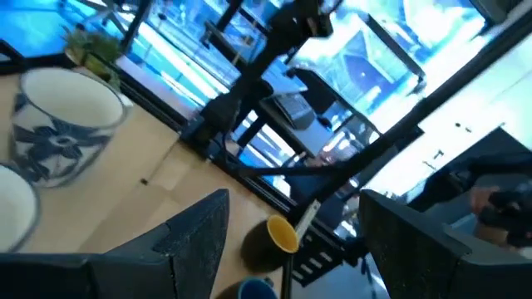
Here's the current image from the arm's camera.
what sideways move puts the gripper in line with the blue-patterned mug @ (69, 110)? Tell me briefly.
From here, 199 mm left.
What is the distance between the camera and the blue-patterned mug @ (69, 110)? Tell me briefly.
Estimated at 251 mm.
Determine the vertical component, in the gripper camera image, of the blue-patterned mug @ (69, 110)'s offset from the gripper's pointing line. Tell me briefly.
7 mm up in the wrist view.
